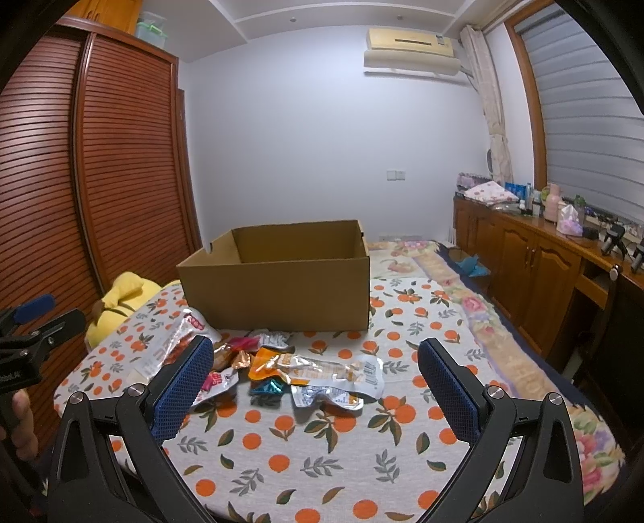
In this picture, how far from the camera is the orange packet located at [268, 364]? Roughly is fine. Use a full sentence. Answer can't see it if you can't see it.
The orange packet located at [268, 364] appears at a camera distance of 11 inches.
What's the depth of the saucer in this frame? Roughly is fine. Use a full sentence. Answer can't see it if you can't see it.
can't see it
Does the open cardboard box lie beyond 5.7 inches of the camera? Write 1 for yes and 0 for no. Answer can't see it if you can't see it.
1
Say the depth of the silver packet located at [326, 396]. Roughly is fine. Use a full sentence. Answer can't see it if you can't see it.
In this image, the depth of the silver packet located at [326, 396] is roughly 10 inches.
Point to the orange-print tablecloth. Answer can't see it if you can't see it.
[322, 451]
